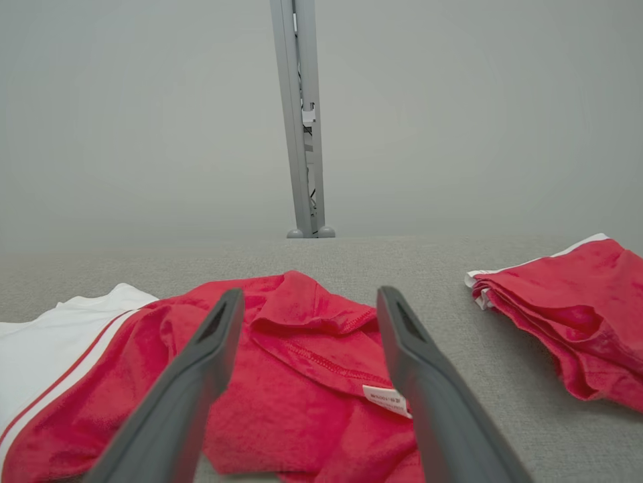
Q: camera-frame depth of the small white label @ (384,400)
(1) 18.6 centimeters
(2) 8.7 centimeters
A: 1
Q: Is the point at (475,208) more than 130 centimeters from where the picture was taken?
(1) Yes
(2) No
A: 2
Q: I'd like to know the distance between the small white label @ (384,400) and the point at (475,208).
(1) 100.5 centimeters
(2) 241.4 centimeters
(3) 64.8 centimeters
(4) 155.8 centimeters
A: 3
